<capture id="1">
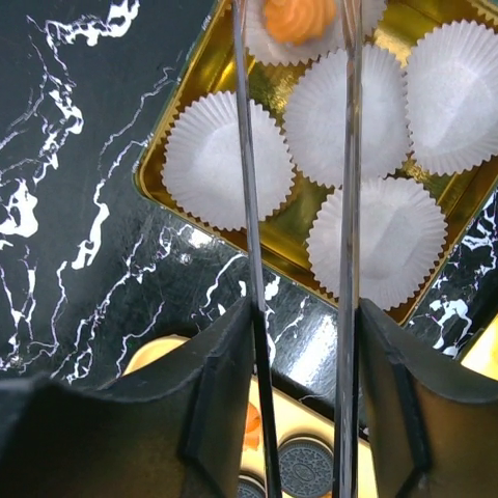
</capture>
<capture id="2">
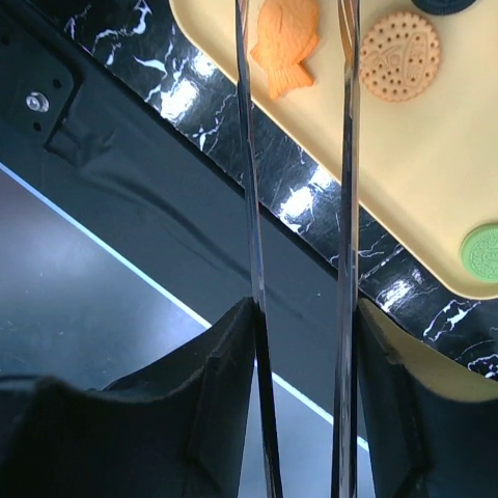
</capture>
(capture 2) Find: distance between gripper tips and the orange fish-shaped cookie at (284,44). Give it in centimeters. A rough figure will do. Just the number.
17
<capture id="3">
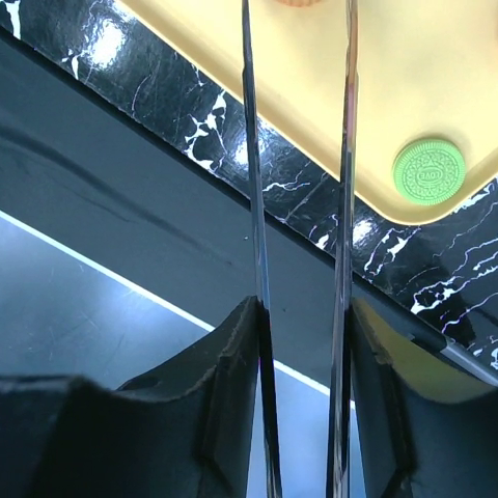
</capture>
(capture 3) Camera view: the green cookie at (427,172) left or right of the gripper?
right
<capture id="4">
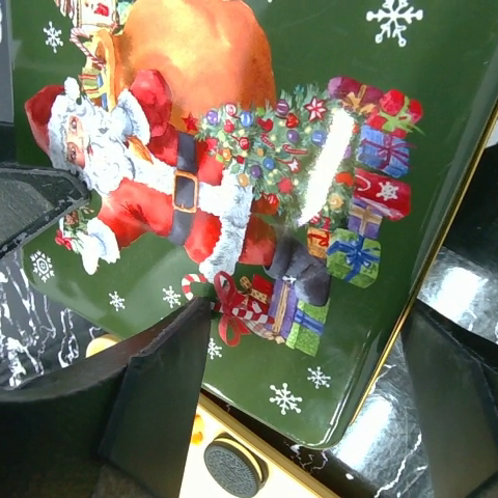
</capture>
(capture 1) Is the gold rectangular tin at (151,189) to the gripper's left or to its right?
left
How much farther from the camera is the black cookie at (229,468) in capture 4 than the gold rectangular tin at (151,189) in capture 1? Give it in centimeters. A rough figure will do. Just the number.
4
